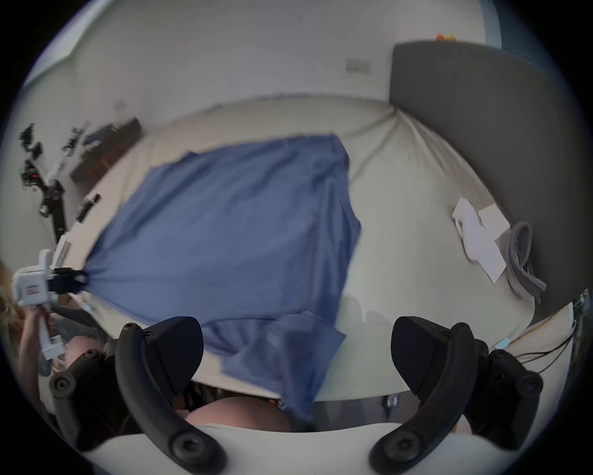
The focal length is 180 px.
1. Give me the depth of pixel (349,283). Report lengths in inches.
8.4 in
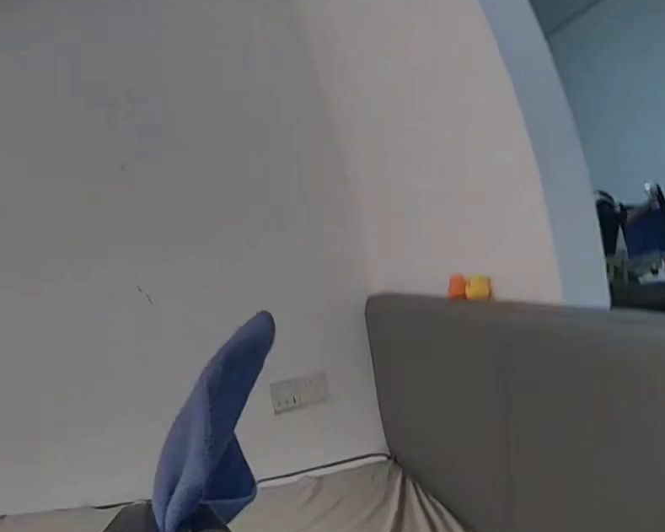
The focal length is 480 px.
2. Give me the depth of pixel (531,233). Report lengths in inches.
29.6 in
